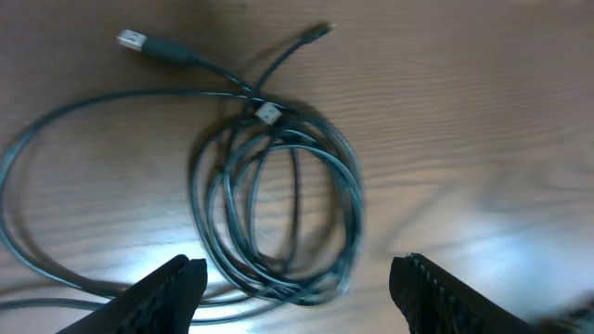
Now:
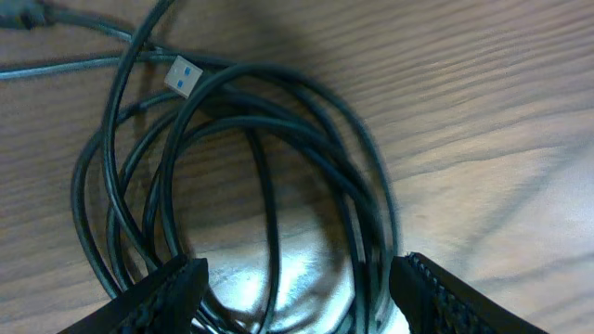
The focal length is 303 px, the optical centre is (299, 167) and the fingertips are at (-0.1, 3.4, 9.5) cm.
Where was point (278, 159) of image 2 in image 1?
[306, 168]
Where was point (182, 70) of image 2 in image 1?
[268, 109]
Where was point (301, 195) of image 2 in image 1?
[314, 191]
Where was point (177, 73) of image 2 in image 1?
[265, 111]
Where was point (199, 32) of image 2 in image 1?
[273, 86]
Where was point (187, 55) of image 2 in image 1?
[270, 100]
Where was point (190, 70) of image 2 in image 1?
[274, 111]
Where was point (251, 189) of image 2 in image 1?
[288, 183]
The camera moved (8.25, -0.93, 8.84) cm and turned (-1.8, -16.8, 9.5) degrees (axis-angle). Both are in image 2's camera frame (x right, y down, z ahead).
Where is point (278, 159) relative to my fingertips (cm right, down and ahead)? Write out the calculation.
In image 1: (306, 168)
Lens distortion: small
With the camera's turn undone = (306, 168) rotated by (1.8, 16.8, -9.5) degrees = (397, 149)
Parallax in x = 397 - 278 = 119 px
Pixels from centre = 397 - 299 = 98 px
Depth = (focal length × move right - pixels from centre × move ahead) / parallax = (303 × 8.25 - 98 × 8.84) / 119 = (2499.75 - 866.32) / 119 = 1633.43 / 119 = 13.7 cm
Right of the camera = (x - centre x) × depth / focal length = (278 - 299) × 13.7 / 303 = -0.9 cm
Down from the camera = (y - centre y) × depth / focal length = (159 - 167) × 13.7 / 303 = -0.4 cm
Offset = (right, down, depth) - fingertips = (-0.9, -0.4, 13.7) - (-0.1, 3.4, 9.5) = (-0.8, -3.8, 4.2) cm
Between the fingers? no
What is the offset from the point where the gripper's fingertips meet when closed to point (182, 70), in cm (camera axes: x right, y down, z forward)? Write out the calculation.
In image 1: (268, 109)
Lens distortion: small
With the camera's turn undone = (268, 109) rotated by (1.8, 16.8, -9.5) degrees = (347, 97)
Parallax in x = 347 - 182 = 165 px
Pixels from centre = 347 - 299 = 48 px
Depth = (focal length × move right - pixels from centre × move ahead) / parallax = (303 × 8.25 - 48 × 8.84) / 165 = (2499.75 - 424.32) / 165 = 2075.43 / 165 = 12.6 cm
Right of the camera = (x - centre x) × depth / focal length = (182 - 299) × 12.6 / 303 = -4.9 cm
Down from the camera = (y - centre y) × depth / focal length = (70 - 167) × 12.6 / 303 = -4.0 cm
Offset = (right, down, depth) - fingertips = (-4.9, -4.0, 12.6) - (-0.1, 3.4, 9.5) = (-4.8, -7.4, 3.1) cm
Between the fingers? no
